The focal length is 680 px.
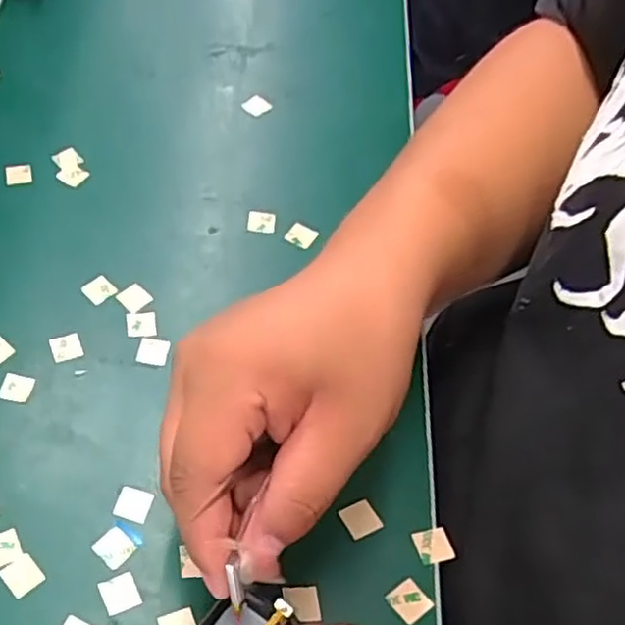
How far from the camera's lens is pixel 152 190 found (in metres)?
0.431

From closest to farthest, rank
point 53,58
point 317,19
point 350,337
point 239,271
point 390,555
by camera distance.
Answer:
point 350,337, point 390,555, point 239,271, point 53,58, point 317,19

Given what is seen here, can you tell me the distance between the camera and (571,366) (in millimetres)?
296

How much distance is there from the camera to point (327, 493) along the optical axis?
23.5 centimetres

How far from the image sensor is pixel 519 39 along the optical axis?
414 mm

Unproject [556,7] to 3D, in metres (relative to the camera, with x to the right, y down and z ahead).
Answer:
(0.114, -0.145, 0.409)

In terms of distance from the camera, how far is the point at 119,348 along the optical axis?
0.354 m

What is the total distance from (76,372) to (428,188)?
186mm

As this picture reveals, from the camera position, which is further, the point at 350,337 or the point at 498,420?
the point at 498,420

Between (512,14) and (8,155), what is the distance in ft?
2.744

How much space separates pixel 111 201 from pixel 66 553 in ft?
0.737

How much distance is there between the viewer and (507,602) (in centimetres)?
29.2

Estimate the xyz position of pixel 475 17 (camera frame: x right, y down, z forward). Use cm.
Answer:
(19.6, -37.2, 105.4)

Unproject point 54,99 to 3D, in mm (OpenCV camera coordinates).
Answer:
(-173, -140, 463)

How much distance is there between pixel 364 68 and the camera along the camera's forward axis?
1.714 feet

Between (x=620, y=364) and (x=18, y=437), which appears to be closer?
(x=620, y=364)

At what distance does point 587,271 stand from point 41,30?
41.3cm

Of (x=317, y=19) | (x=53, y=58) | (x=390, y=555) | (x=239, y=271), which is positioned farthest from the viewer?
(x=317, y=19)

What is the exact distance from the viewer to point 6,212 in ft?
1.314

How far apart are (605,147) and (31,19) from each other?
41.2 cm

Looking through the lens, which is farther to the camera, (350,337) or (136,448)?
(136,448)

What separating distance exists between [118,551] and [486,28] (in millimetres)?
971

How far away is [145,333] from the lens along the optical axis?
0.363 metres
